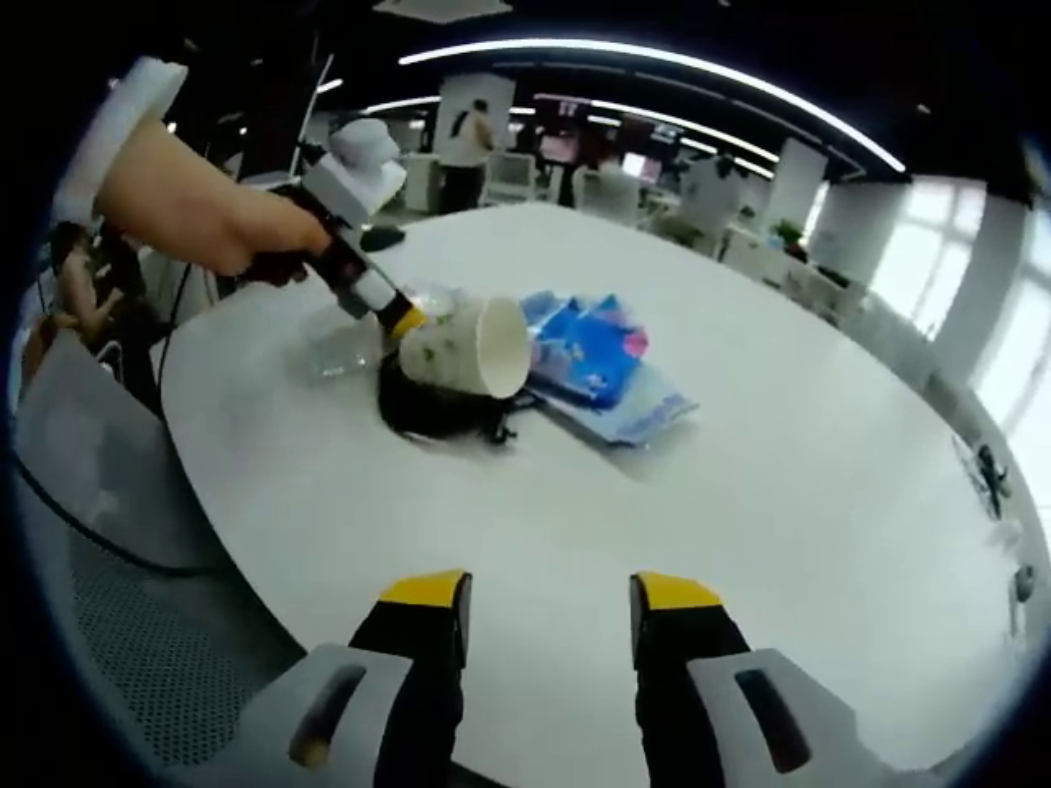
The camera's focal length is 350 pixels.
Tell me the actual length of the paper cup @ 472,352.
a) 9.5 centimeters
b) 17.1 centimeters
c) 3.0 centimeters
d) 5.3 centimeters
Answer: a) 9.5 centimeters
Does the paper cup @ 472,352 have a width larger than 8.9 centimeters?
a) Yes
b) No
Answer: b) No
